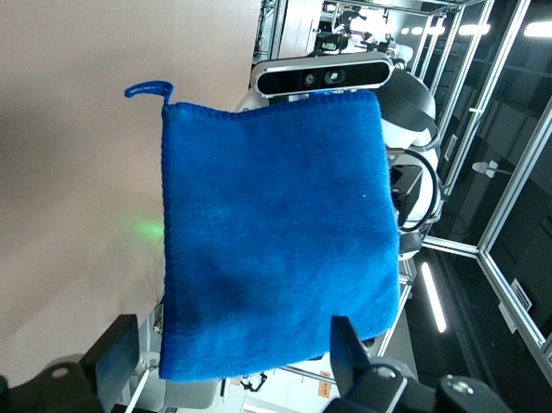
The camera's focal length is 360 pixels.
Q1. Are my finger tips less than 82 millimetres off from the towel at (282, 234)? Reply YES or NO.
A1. YES

